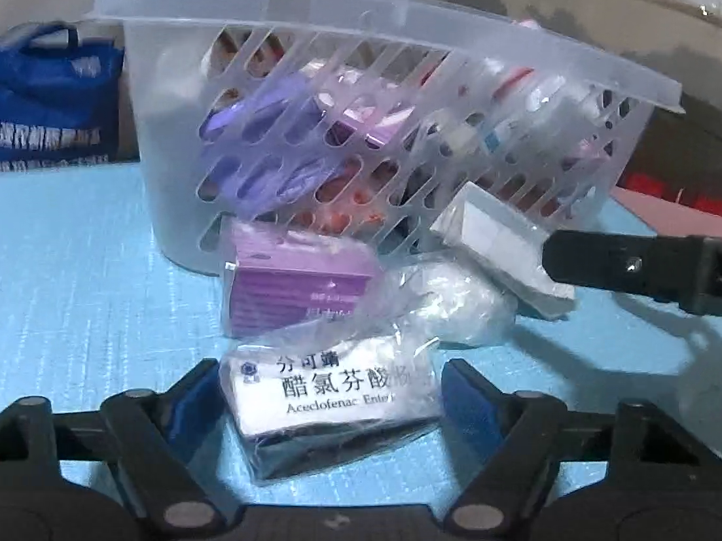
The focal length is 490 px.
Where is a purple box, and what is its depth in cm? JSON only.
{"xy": [283, 278], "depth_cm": 17.9}
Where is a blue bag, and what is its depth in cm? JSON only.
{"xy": [46, 103], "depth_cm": 61.8}
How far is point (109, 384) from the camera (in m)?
0.162
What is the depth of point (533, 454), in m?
0.075
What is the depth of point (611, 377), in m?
0.197
